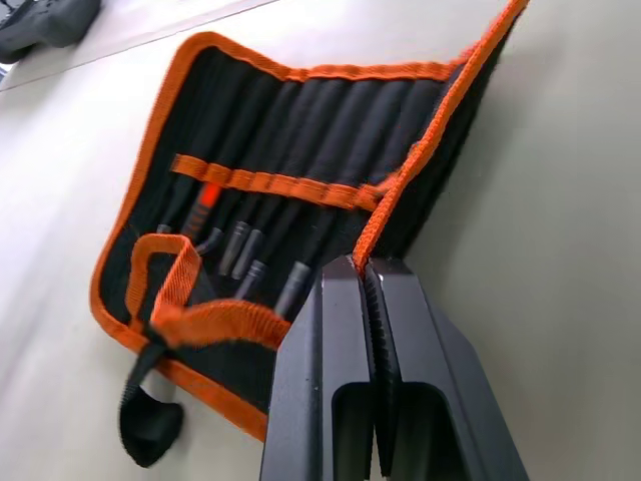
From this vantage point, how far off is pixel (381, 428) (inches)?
2.5 inches

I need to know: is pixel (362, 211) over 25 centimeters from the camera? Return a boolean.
false

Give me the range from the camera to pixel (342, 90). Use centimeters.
16.8 centimeters

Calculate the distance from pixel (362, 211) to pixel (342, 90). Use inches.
2.5 inches

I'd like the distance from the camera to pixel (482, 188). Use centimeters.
13.3 centimeters

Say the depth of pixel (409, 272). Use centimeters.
8.0 centimeters

